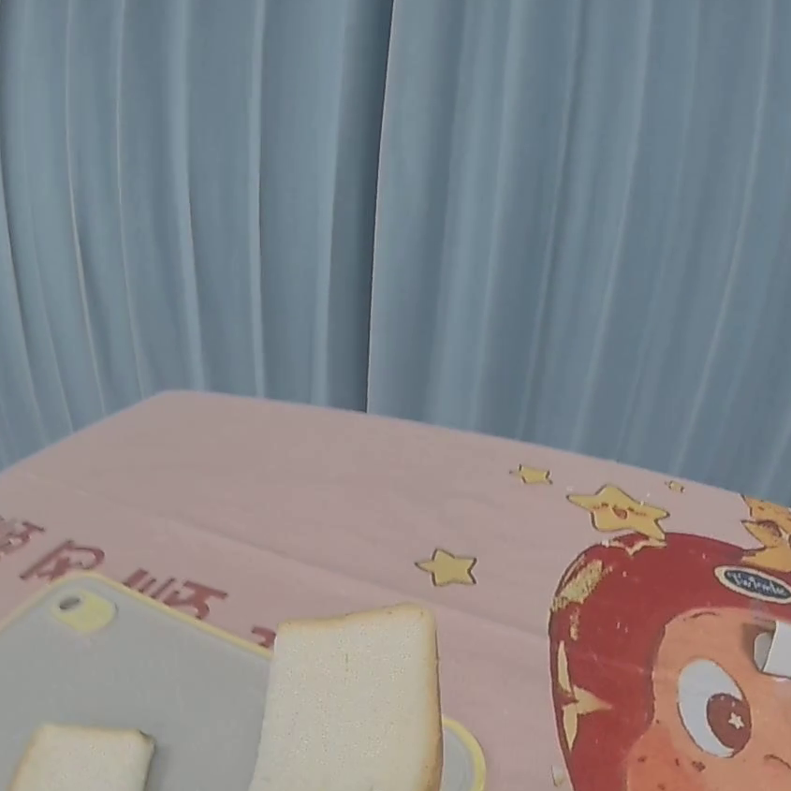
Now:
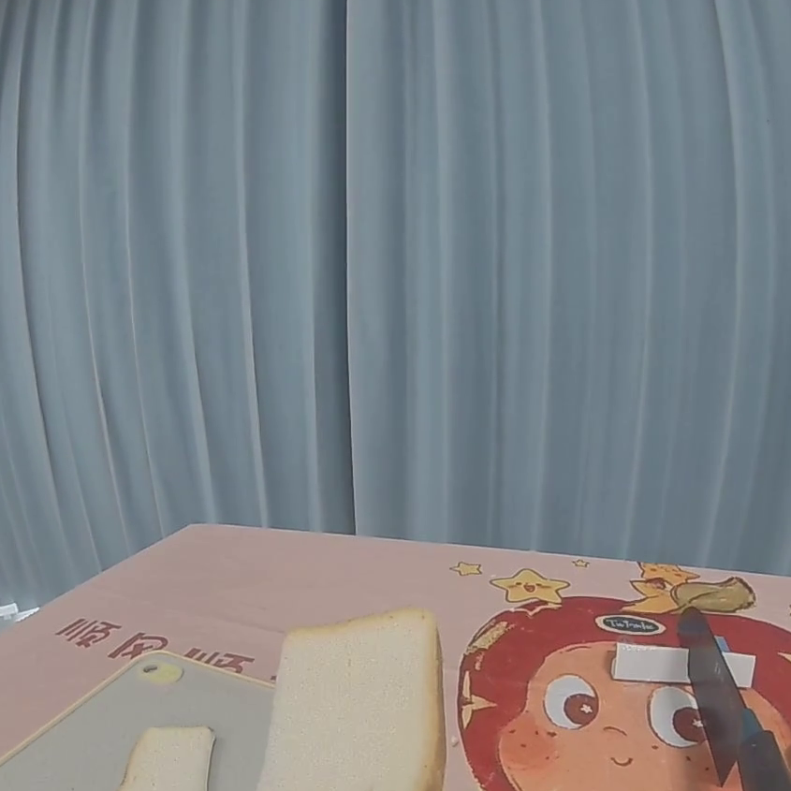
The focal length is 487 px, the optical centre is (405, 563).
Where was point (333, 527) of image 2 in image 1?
[342, 402]
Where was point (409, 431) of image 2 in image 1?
[441, 300]
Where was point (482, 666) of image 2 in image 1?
[581, 634]
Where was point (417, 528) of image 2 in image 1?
[440, 412]
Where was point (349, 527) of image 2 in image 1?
[360, 404]
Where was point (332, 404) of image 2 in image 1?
[351, 261]
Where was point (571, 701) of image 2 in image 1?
[714, 706]
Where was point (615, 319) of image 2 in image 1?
[707, 201]
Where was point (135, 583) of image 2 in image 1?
[78, 466]
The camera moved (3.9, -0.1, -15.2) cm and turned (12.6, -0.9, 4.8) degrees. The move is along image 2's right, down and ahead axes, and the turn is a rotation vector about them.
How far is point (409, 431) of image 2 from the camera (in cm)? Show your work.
In image 1: (441, 300)
Lens distortion: too large to triangulate
Depth by eye ≈ 109.6 cm
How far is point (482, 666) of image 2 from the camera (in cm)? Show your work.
In image 1: (581, 634)
Lens distortion: small
Without the rotation = (581, 634) rotated by (-12.6, 0.9, -4.8) degrees = (610, 733)
Parallax in x = 610 − 482 = 128 px
Pixels from centre = 610 − 405 = 205 px
Depth = (focal length × move right − pixels from centre × move ahead) ÷ parallax = (487 × 3.9 − 205 × (-15.2)) ÷ 128 = (1899.3 − (-3116)) ÷ 128 = 5015.3 ÷ 128 = 39.2 cm
